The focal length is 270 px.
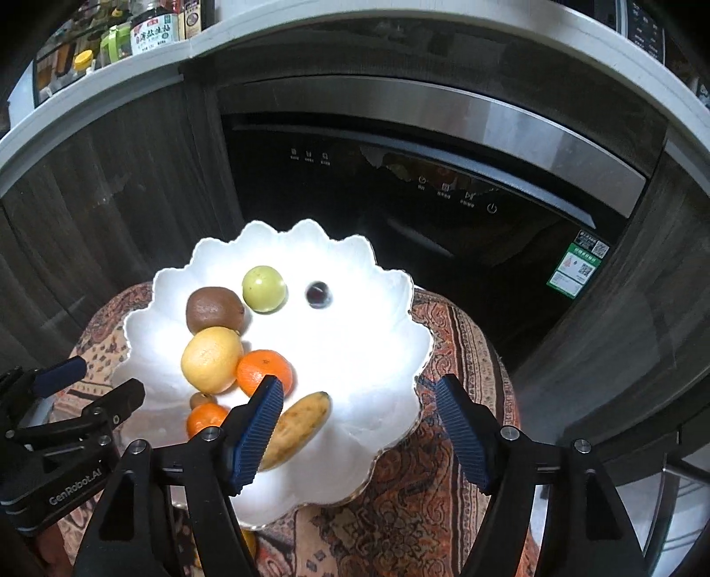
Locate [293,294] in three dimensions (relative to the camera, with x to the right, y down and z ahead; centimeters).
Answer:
(-7.0, -1.3, 29.4)

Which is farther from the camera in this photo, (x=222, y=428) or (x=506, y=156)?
(x=506, y=156)

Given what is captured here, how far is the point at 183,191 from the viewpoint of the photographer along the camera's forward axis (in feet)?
1.331

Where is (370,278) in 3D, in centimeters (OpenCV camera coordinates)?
(1.2, -2.6, 26.1)

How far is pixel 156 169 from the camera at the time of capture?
331 millimetres

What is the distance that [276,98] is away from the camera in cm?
28.2

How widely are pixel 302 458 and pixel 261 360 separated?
0.086 m

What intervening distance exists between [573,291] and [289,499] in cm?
35.3

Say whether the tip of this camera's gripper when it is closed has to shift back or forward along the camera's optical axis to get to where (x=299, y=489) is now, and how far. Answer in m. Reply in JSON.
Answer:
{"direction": "forward", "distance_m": 0.024}

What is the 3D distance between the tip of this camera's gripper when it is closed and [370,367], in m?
0.109

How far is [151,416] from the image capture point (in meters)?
0.176

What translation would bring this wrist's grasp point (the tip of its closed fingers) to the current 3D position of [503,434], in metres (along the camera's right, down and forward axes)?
(0.045, 0.004, -0.059)

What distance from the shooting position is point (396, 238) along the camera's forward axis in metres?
0.365

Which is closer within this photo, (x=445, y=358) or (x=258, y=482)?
(x=258, y=482)

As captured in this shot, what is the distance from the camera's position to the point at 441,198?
0.284 meters

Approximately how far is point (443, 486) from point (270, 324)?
232 mm

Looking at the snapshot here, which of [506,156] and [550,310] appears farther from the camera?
[550,310]

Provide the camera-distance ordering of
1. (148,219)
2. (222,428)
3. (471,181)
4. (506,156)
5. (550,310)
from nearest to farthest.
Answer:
(222,428) < (506,156) < (471,181) < (550,310) < (148,219)

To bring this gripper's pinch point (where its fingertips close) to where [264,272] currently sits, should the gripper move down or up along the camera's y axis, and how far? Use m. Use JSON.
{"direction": "up", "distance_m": 0.070}

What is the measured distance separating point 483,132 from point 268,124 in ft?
0.981

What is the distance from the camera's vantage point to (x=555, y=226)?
0.222 m

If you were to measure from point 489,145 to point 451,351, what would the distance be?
21.2 cm

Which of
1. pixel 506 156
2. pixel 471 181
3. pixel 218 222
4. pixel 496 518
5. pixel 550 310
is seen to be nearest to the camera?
pixel 496 518

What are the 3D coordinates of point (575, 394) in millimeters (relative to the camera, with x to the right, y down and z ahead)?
(384, 157, 352)

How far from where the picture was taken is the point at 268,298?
26.9cm

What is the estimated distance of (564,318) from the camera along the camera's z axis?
11.20 inches

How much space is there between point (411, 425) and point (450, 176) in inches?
9.59
